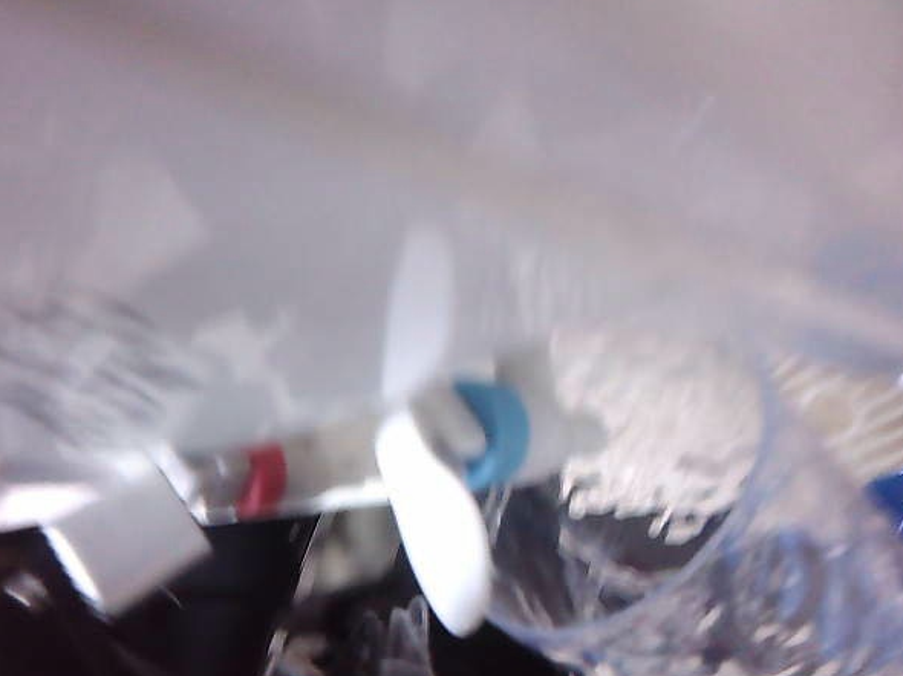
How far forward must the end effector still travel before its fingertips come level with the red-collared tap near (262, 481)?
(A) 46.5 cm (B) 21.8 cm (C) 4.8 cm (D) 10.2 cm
(D)

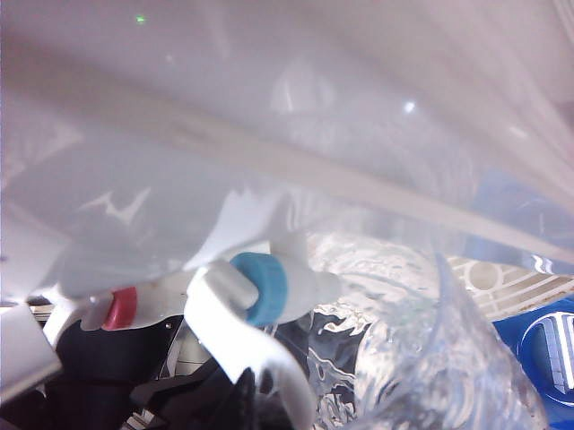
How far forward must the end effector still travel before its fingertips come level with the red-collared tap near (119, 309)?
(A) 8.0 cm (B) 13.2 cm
(A)

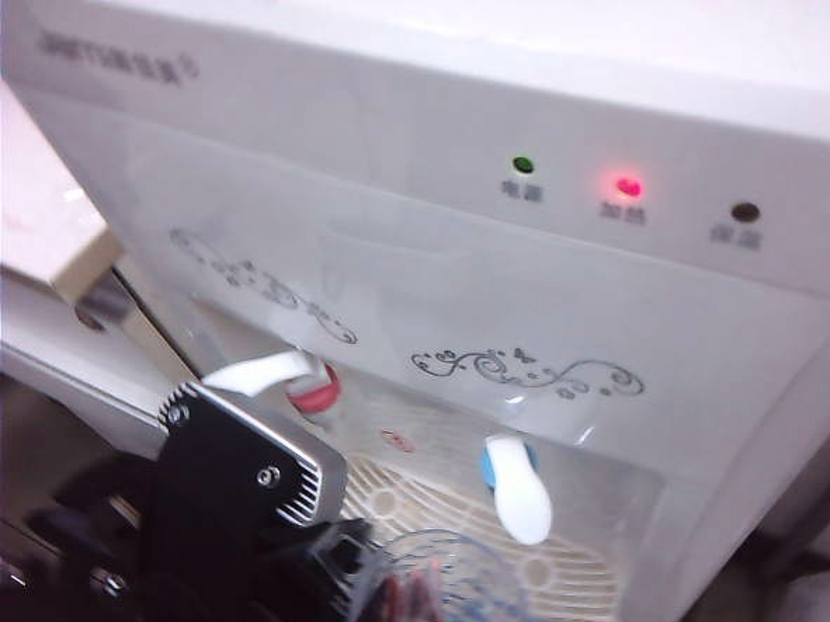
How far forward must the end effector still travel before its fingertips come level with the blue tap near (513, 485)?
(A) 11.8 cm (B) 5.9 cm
(A)

